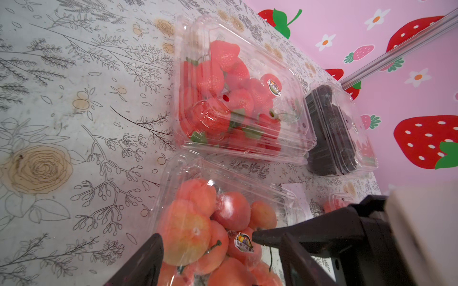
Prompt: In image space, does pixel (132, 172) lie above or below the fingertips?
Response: above

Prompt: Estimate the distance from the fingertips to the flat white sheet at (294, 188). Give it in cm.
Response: 23.8 centimeters

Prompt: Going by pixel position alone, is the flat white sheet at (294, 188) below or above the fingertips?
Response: above

